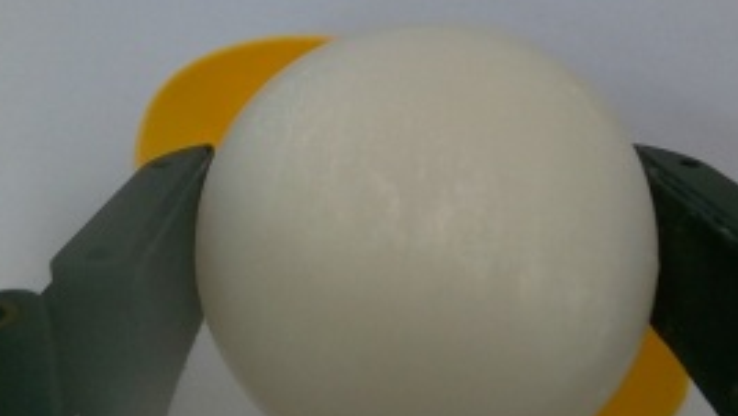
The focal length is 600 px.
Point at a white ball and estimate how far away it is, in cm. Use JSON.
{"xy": [425, 252], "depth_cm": 6.9}
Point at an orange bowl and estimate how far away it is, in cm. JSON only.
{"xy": [196, 97], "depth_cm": 15.1}
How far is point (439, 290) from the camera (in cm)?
6.8
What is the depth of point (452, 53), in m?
0.081
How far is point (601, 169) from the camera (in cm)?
7.7
